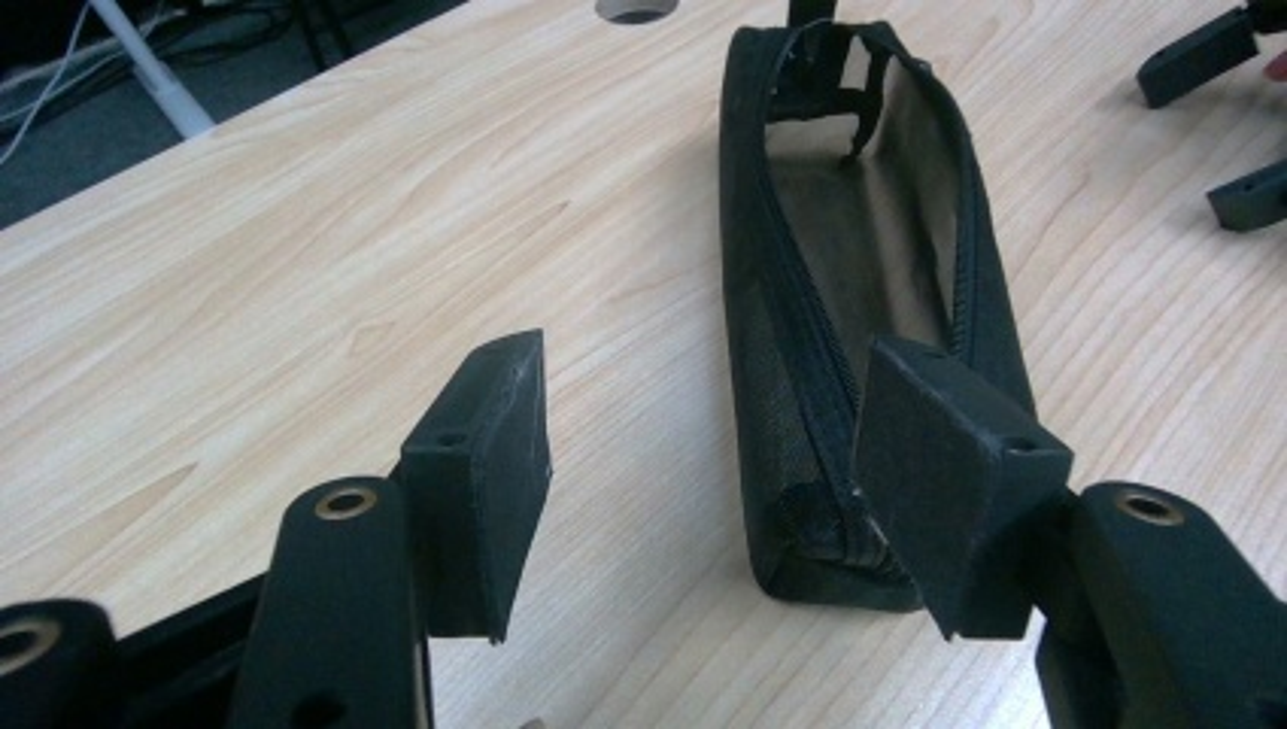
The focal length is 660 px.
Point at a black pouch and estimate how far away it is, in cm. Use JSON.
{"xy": [854, 220], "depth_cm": 27.3}
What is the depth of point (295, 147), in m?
0.335
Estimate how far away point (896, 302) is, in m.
0.245
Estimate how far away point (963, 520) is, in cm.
7.8
